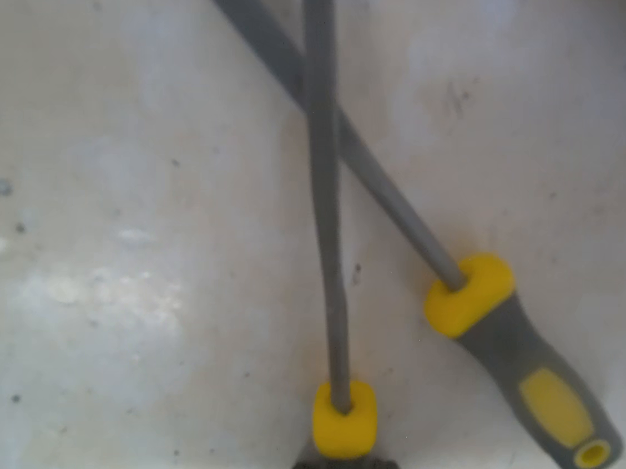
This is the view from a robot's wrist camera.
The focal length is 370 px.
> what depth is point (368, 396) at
78 mm
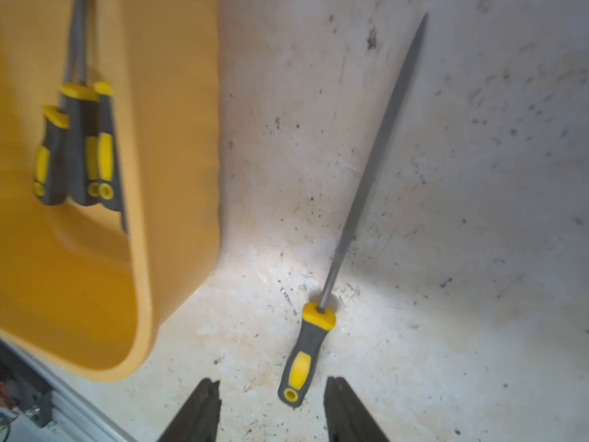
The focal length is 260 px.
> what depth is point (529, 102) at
95 mm
